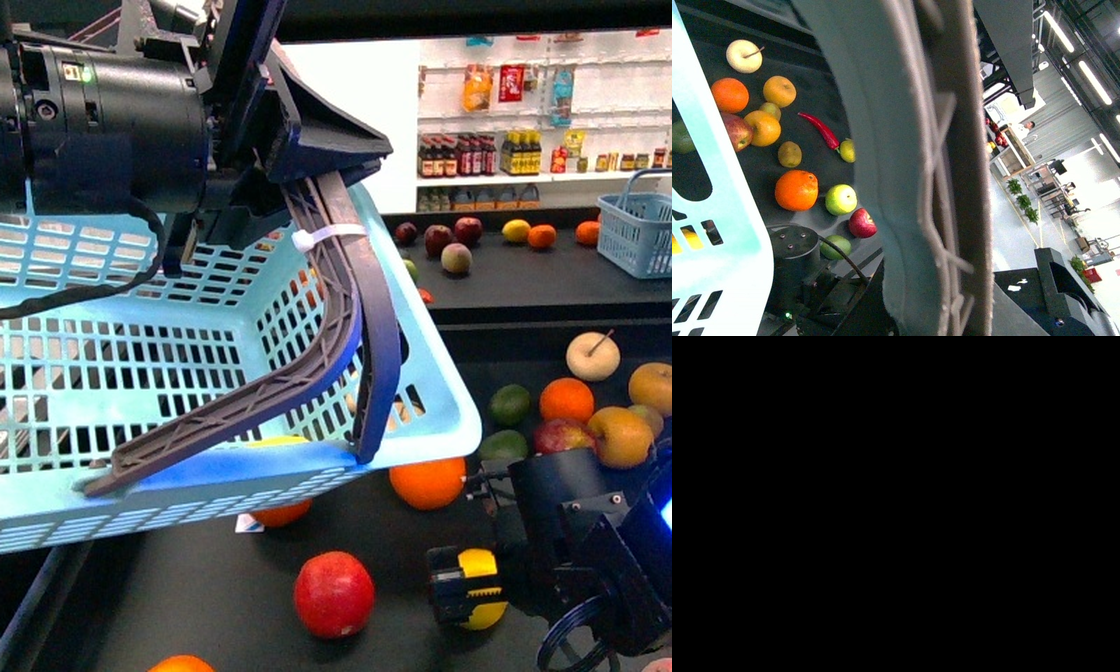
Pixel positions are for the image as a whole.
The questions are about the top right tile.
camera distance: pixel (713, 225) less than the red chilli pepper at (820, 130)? Yes
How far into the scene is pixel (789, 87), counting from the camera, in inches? 28.9in
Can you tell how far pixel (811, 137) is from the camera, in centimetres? 80.6cm
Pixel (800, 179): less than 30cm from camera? No
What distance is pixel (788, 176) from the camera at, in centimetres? 60.4cm
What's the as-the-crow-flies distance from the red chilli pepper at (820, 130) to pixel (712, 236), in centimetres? 64.6cm
